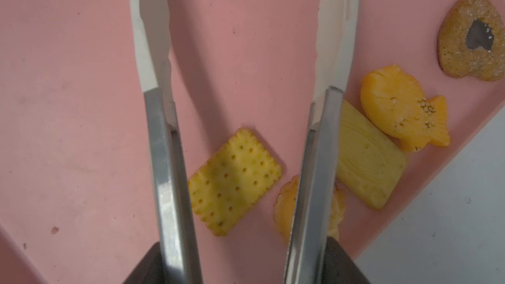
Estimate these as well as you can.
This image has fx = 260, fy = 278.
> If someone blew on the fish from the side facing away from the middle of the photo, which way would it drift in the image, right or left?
left
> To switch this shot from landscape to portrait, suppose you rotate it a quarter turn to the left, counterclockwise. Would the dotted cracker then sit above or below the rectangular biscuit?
below
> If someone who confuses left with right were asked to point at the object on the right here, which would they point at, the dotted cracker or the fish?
the dotted cracker
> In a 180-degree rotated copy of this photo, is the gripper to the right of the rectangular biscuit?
yes
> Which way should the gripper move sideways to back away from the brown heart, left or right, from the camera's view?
left
